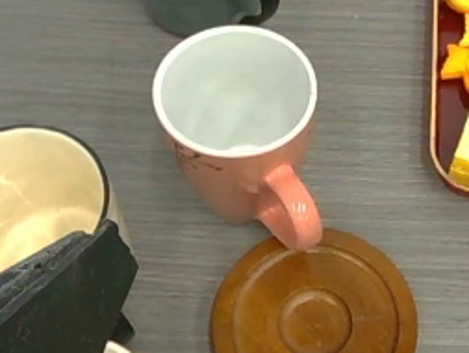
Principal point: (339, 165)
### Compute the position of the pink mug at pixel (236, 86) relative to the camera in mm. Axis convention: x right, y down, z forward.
(-58, -45, 412)

